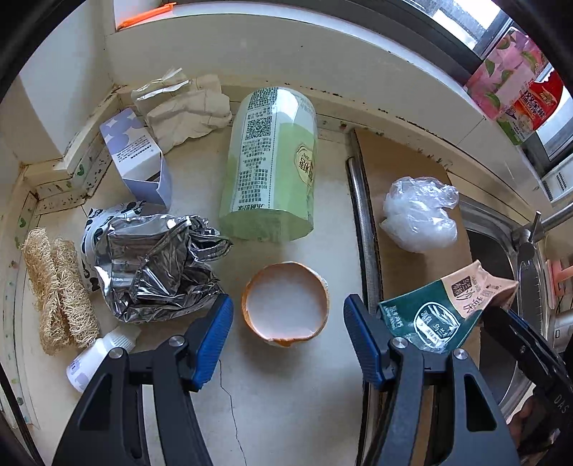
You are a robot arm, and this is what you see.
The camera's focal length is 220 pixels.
the torn orange-rimmed paper cup located at (x=287, y=308) distance from viewpoint = 118 mm
true distance the small lavender box located at (x=136, y=158) to the pale green cylindrical container located at (x=272, y=172) = 101 mm
the pale green cylindrical container located at (x=272, y=172) distance from viewpoint = 113 mm
the small lavender box located at (x=136, y=158) range from camera = 122 mm
